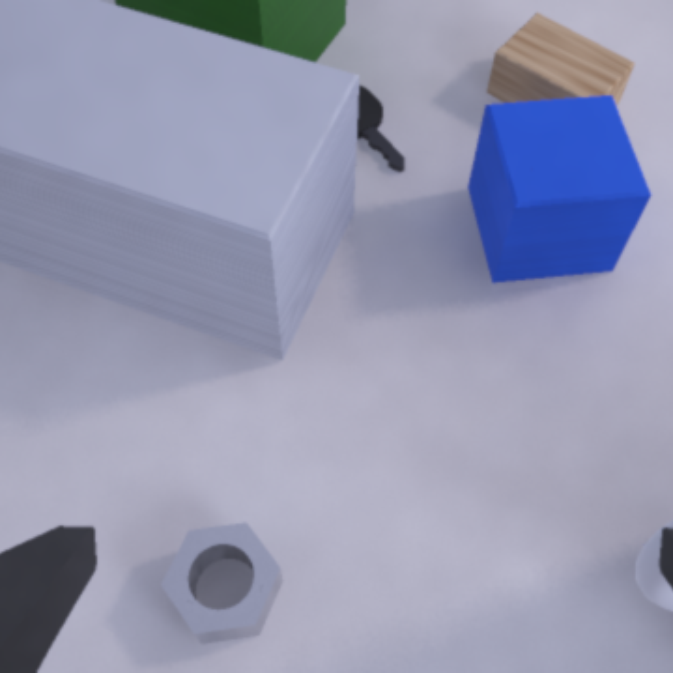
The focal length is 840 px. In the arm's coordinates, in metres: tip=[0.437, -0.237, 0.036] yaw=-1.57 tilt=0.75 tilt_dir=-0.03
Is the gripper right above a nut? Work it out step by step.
Nut: at (210, 552)
Spot straight below the gripper: (360, 646)
Gap right in the image ~ -0.039 m
Gap up in the image ~ 0.021 m
Image right, in the arm's axes = (cos(yaw), sin(yaw)) = (cos(-1.57), sin(-1.57)) = (0.001, -1.000)
Image up, in the arm's axes = (-sin(yaw), cos(yaw)) = (1.000, 0.001)
Move = gap right * image right + gap up * image up = -0.039 * (0.001, -1.000) + 0.021 * (1.000, 0.001) = (0.021, 0.039) m
New position = tip + move = (0.437, -0.237) + (0.021, 0.039) = (0.458, -0.198) m
Distance to move = sqrt(0.021**2 + 0.039**2) = 0.044 m
Lined up (within 0.02 m)? 0.044 >= 0.02, so no
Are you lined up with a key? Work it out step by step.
Key: at (371, 131)
Spot straight below the gripper: (360, 646)
Gap right in the image ~ 0.004 m
Gap up in the image ~ 0.174 m
Image right, in the arm's axes = (cos(yaw), sin(yaw)) = (cos(-1.57), sin(-1.57)) = (0.001, -1.000)
Image up, in the arm's axes = (-sin(yaw), cos(yaw)) = (1.000, 0.001)
Move = gap right * image right + gap up * image up = 0.004 * (0.001, -1.000) + 0.174 * (1.000, 0.001) = (0.174, -0.004) m
New position = tip + move = (0.437, -0.237) + (0.174, -0.004) = (0.611, -0.241) m
Distance to move = sqrt(0.174**2 + (-0.004)**2) = 0.174 m
Lined up (within 0.02 m)? 0.174 >= 0.02, so no
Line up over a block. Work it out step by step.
Block: at (118, 156)
Spot straight below the gripper: (360, 646)
Gap right in the image ~ -0.063 m
Gap up in the image ~ 0.107 m
Image right, in the arm's axes = (cos(yaw), sin(yaw)) = (cos(-1.57), sin(-1.57)) = (0.001, -1.000)
Image up, in the arm's axes = (-sin(yaw), cos(yaw)) = (1.000, 0.001)
Move = gap right * image right + gap up * image up = -0.063 * (0.001, -1.000) + 0.107 * (1.000, 0.001) = (0.107, 0.063) m
New position = tip + move = (0.437, -0.237) + (0.107, 0.063) = (0.544, -0.174) m
Distance to move = sqrt(0.107**2 + 0.063**2) = 0.124 m
Already lined up (within 0.02 m)? 0.124 >= 0.02, so no
